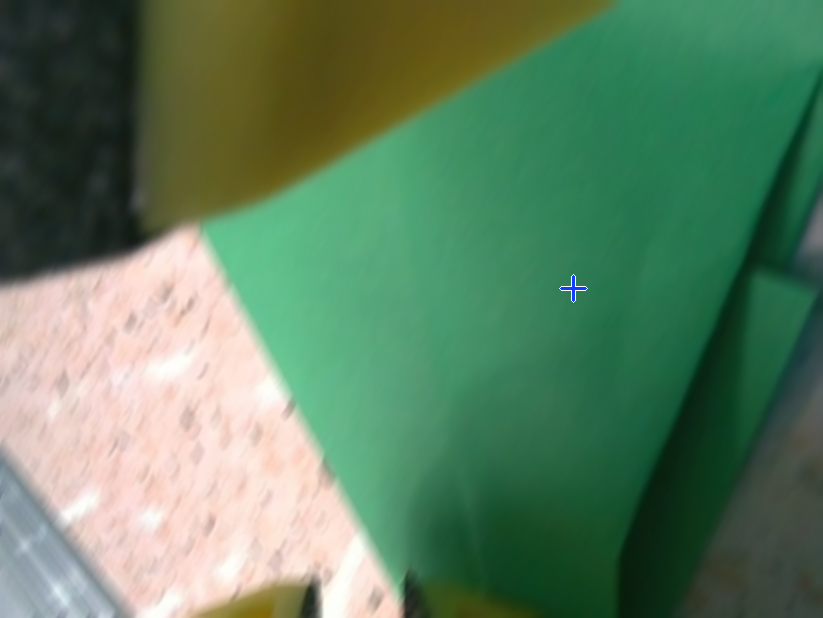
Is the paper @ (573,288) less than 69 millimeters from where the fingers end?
Yes
